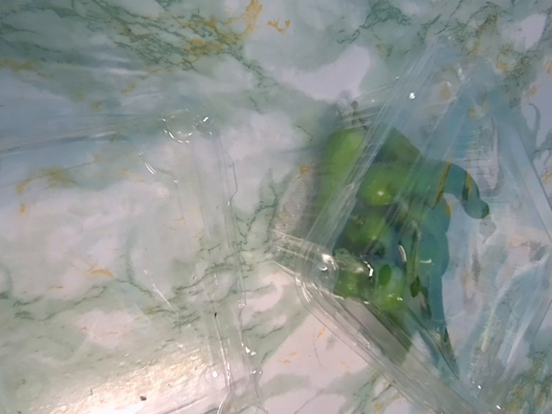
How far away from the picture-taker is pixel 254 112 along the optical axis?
196 mm

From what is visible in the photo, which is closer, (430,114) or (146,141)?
(146,141)

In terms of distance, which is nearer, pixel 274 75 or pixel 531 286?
pixel 274 75

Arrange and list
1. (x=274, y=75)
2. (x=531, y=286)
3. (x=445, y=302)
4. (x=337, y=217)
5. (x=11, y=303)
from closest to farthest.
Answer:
(x=11, y=303) → (x=274, y=75) → (x=337, y=217) → (x=445, y=302) → (x=531, y=286)

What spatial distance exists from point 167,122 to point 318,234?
0.108 meters

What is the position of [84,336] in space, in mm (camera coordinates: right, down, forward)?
(-83, 53, 153)

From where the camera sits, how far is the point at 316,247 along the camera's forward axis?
0.756 ft

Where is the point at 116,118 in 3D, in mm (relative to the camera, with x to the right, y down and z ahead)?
(-68, -35, 155)

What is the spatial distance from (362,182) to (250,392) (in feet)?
0.447

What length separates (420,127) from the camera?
278 millimetres

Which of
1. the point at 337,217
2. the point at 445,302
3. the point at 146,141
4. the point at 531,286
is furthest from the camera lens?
the point at 531,286

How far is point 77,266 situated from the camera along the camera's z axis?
0.491 ft

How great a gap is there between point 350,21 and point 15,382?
23.8 cm

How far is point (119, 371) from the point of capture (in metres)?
0.164

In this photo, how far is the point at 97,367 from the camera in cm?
15.8

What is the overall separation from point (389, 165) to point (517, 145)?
17.2 cm

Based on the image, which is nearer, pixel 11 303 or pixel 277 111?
pixel 11 303

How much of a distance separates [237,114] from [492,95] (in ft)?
0.770

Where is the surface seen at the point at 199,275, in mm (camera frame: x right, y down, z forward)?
(-38, 32, 185)

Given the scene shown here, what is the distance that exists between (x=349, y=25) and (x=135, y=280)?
0.579ft

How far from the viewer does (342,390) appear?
0.257 meters

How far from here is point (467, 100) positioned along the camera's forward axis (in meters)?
0.308

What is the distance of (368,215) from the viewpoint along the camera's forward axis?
24.3 cm
